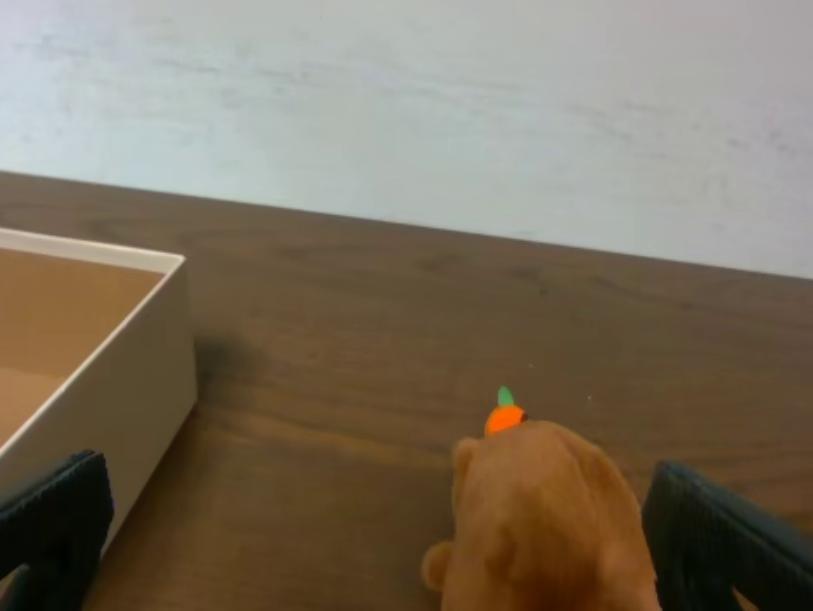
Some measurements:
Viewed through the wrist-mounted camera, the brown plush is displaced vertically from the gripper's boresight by 8cm down.
